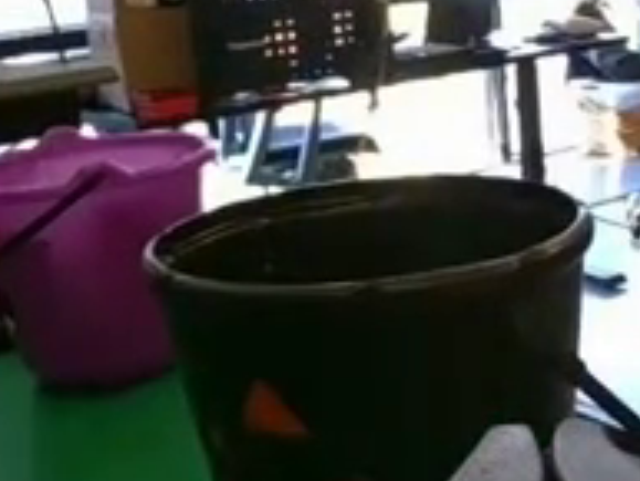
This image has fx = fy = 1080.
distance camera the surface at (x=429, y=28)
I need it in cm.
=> 315.6 cm.
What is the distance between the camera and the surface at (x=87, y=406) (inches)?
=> 25.7 in.
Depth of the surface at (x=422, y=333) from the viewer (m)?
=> 0.360 m.
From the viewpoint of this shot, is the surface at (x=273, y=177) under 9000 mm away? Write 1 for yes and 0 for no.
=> 1
